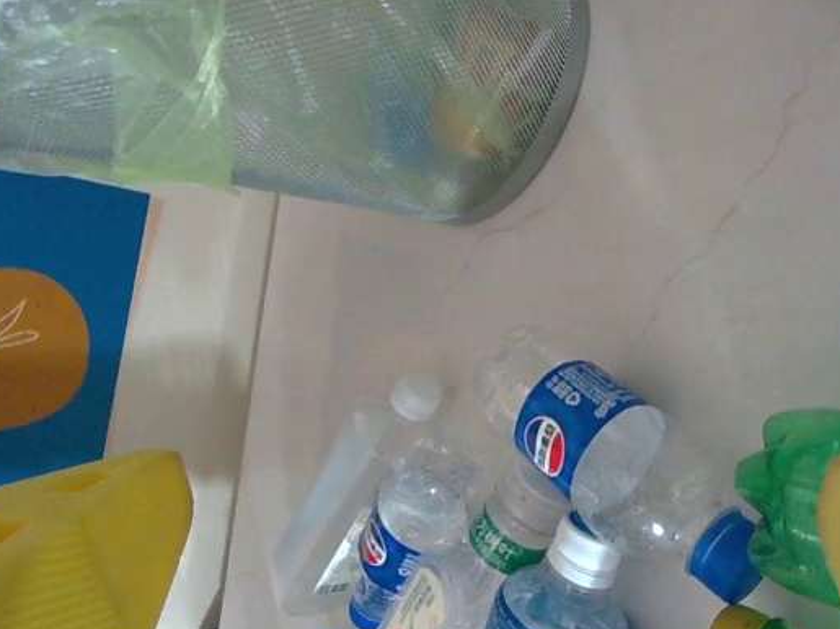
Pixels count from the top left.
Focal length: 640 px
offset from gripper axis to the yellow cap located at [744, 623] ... 3.3 inches to the right; 5.5 inches down
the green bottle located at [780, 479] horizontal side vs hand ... right
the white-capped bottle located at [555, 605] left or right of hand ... right
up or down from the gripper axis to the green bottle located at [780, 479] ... down
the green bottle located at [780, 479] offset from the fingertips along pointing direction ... 3.4 inches
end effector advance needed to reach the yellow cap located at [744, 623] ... 2.8 inches
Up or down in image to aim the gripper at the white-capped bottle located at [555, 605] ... down
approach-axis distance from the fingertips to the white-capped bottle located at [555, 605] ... 4.4 inches
